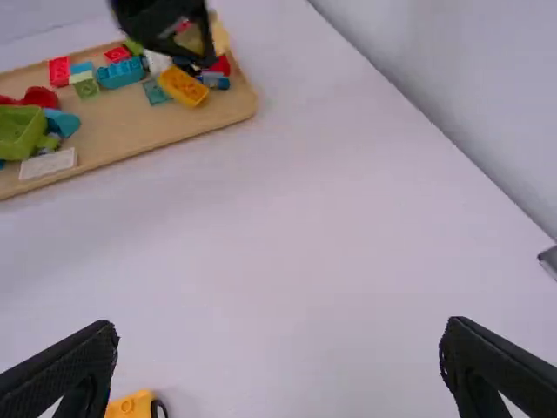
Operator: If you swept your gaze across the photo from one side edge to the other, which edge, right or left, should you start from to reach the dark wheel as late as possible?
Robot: right
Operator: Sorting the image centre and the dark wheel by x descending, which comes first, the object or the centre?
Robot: the centre
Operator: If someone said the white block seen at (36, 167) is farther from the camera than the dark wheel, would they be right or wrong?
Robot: right
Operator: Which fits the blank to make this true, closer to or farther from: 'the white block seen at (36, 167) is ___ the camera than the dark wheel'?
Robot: farther from
